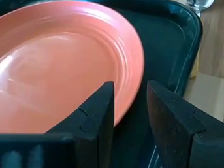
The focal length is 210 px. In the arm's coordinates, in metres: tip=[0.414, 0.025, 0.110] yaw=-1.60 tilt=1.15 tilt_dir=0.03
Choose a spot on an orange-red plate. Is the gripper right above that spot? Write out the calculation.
Orange-red plate: at (34, 66)
Going straight down, the gripper lands at: (140, 165)
Gap right in the picture ≈ -0.131 m
Gap up in the picture ≈ 0.125 m
Picture right, in the arm's axes = (cos(yaw), sin(yaw)) = (cos(-1.60), sin(-1.60)) = (-0.029, -1.000)
Picture up, in the arm's axes = (-sin(yaw), cos(yaw)) = (1.000, -0.029)
Move = gap right × picture right + gap up × picture up = -0.131 × (-0.029, -1.000) + 0.125 × (1.000, -0.029) = (0.129, 0.127) m
Goal = tip + move = (0.414, 0.025) + (0.129, 0.127) = (0.543, 0.152) m
Length of the move = √(0.129² + 0.127²) = 0.181 m
Lined up (within 0.02 m)? 0.181 ≥ 0.02, so no
